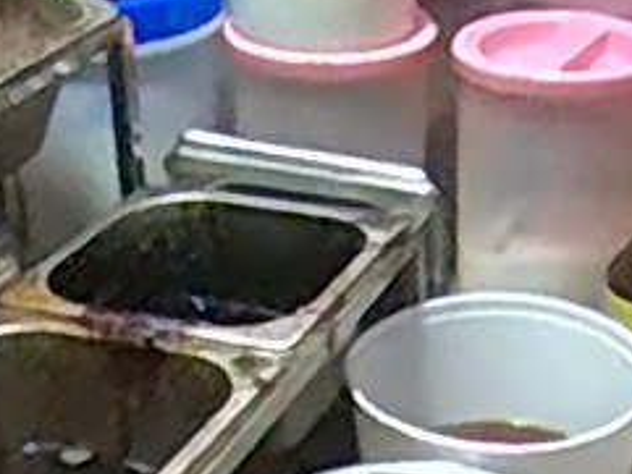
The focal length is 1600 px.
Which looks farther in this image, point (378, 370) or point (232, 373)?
point (378, 370)

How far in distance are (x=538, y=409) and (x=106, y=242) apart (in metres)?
0.283

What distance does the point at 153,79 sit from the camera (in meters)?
1.112

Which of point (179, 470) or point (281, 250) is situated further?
point (281, 250)

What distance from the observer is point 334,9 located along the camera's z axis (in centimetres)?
110.3

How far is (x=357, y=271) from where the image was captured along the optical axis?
0.860 meters

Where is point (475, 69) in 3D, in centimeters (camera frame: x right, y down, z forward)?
(10.8, -11.3, 107.8)

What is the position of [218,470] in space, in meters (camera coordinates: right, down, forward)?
(-0.043, 0.105, 0.721)

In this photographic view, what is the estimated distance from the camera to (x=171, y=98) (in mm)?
1118

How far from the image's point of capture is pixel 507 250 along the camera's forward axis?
1.113 metres

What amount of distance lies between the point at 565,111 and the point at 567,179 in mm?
50

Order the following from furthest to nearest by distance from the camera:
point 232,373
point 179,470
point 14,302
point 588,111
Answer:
point 588,111, point 14,302, point 232,373, point 179,470

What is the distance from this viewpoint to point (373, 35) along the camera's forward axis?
1125 mm

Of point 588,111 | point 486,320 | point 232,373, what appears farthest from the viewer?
point 588,111

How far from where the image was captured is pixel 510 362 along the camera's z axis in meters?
0.951

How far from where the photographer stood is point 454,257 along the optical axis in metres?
1.142

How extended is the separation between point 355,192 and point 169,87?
21.1 centimetres

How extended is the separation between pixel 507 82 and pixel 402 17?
0.105 metres

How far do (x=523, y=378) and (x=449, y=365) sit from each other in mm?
45

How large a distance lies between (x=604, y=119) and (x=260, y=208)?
0.803 feet

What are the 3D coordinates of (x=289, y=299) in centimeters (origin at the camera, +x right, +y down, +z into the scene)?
(-1.6, 3.8, 96.7)

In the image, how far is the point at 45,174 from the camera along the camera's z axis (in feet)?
3.798
